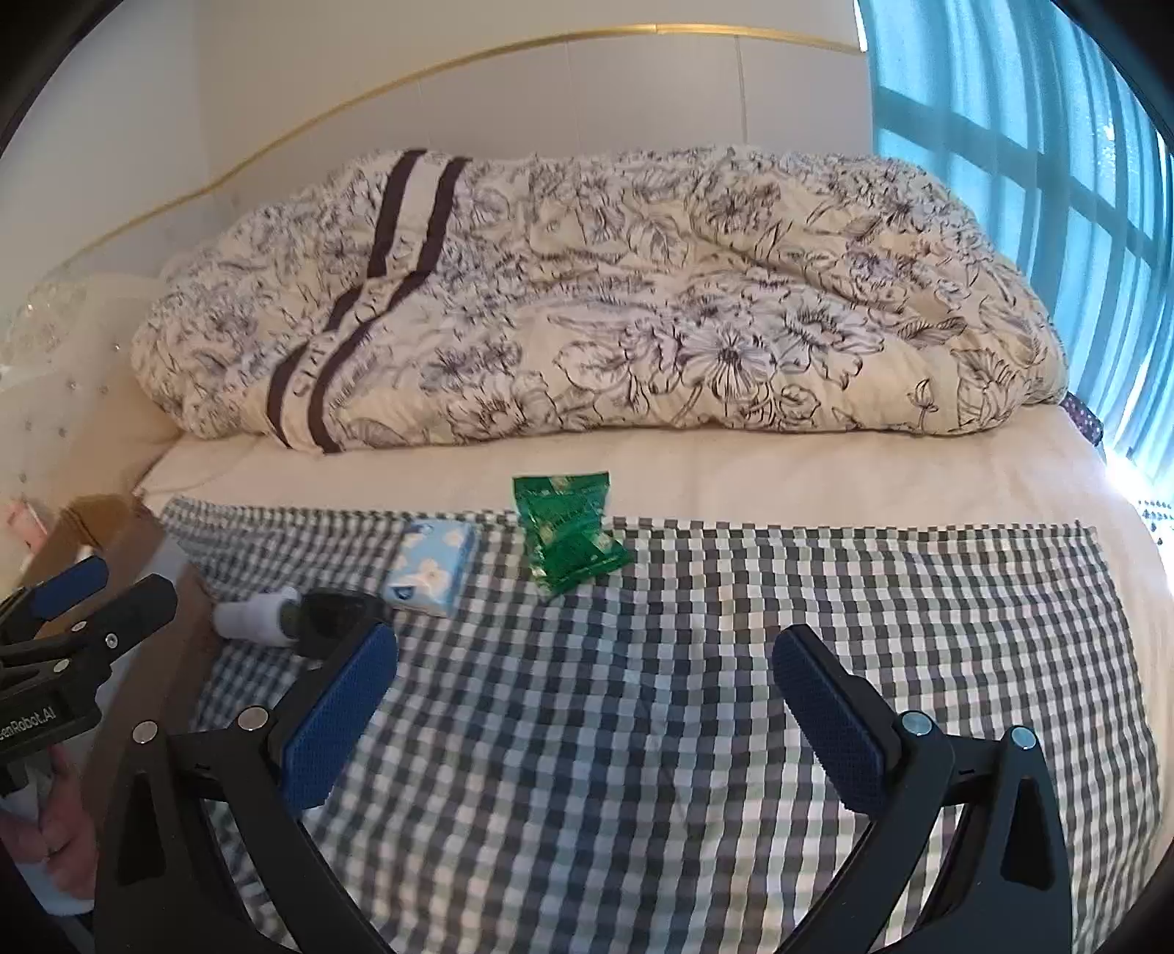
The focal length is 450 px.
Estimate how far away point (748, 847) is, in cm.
15.3
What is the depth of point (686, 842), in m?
0.165
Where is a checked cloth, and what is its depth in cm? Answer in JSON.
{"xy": [585, 770], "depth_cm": 20.8}
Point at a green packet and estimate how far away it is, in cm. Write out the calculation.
Position in the image: (560, 511)
Edges: (556, 476), (586, 578)
Apparent size = sqrt((586 - 556)^2 + (578 - 476)^2) = 106 px
Physical size ≈ 7.3 cm
Depth = focal length * physical size / apparent size = 450 * 7.3 / 106 = 31.0 cm
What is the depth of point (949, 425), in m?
0.321
